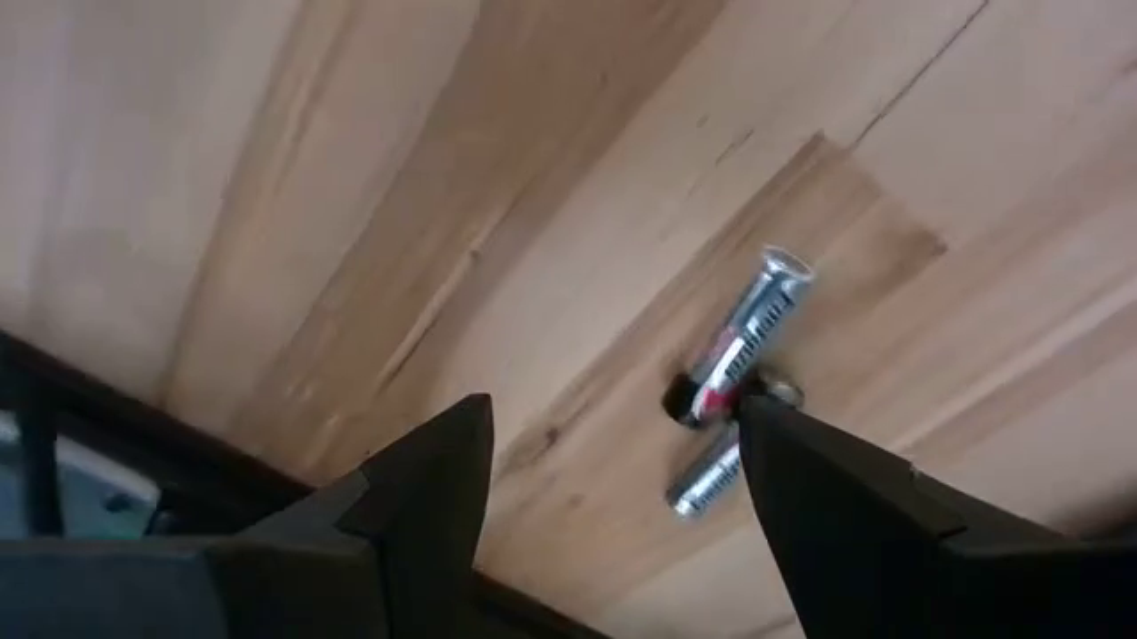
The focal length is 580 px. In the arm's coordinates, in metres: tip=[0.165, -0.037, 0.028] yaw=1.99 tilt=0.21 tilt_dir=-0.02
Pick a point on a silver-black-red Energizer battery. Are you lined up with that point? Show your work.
Silver-black-red Energizer battery: pixel (704, 387)
Where the gripper would land: (627, 309)
Offset right in the image ≈ 0.021 m
Offset up in the image ≈ -0.018 m
Image right, in the arm's axes = (cos(yaw), sin(yaw)) = (cos(1.99), sin(1.99)) = (-0.407, 0.913)
Image up, in the arm's axes = (-sin(yaw), cos(yaw)) = (-0.913, -0.407)
Move = offset right * image right + offset up * image up = 0.021 * (-0.407, 0.913) + (-0.018) * (-0.913, -0.407) = (0.008, 0.026) m
Goal = tip + move = (0.165, -0.037) + (0.008, 0.026) = (0.173, -0.011) m
Length of the move = sqrt(0.008^2 + 0.026^2) = 0.027 m
Lined up (within 0.02 m)? 0.027 >= 0.02, so no
